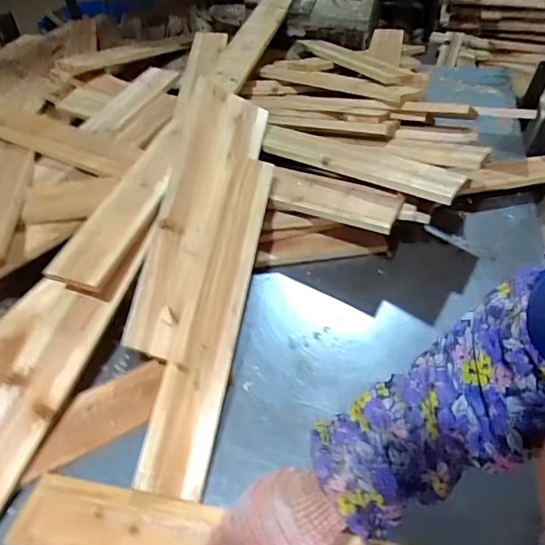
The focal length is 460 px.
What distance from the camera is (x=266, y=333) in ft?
2.276

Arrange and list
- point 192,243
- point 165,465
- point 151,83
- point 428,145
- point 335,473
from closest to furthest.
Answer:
point 335,473 < point 165,465 < point 192,243 < point 428,145 < point 151,83

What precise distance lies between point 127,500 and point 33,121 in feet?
2.343

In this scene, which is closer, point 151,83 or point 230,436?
point 230,436

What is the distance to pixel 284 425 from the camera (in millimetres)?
597

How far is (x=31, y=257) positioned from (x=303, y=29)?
980 millimetres

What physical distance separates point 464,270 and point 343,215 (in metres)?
0.247

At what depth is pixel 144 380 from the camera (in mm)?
617

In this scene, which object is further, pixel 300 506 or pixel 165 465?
pixel 165 465

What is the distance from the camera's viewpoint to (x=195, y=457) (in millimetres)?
556

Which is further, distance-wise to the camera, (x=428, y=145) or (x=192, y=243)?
(x=428, y=145)

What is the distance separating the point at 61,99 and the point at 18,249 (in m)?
0.514

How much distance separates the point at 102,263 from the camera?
0.630 m

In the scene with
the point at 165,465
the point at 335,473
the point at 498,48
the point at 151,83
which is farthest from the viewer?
the point at 498,48

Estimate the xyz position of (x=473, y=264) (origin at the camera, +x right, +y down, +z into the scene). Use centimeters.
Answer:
(34.6, -1.3, 78.7)

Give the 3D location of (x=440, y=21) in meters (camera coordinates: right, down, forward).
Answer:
(0.716, -1.071, 1.945)

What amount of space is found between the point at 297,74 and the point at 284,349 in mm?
669

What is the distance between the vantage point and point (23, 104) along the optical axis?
1074 mm

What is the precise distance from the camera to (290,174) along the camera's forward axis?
2.591 ft

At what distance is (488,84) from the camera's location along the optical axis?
1.169m

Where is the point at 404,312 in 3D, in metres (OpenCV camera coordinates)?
(0.202, 0.062, 0.696)

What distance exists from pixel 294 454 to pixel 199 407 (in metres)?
0.133

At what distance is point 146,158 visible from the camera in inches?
29.40
